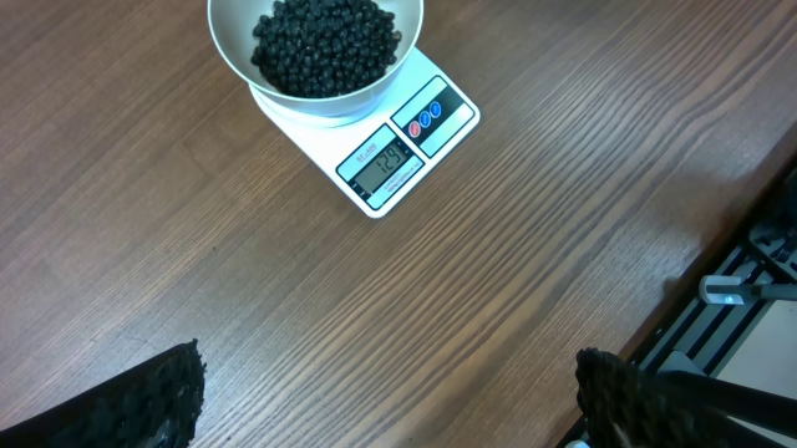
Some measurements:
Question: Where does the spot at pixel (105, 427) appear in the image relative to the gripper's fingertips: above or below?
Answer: Below

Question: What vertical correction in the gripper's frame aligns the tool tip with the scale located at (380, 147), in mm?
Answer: Down by 30 millimeters

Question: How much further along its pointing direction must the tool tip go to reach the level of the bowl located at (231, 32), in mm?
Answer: 296 millimeters

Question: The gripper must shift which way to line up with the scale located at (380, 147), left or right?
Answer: Left

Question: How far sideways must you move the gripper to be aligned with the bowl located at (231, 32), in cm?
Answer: Left by 13.9 centimeters

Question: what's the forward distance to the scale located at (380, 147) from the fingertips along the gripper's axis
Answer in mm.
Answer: 303 millimeters

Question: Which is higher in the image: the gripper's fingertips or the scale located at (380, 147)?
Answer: The scale located at (380, 147)

